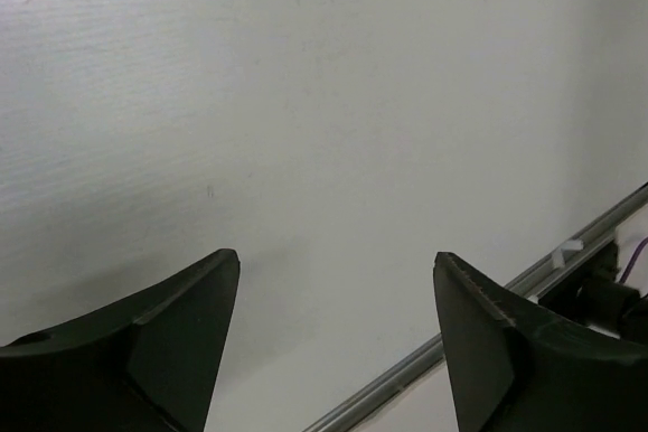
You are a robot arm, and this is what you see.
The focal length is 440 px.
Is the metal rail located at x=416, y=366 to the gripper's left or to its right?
Right.
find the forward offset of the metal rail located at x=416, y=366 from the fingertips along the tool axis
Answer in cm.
Approx. 6 cm.
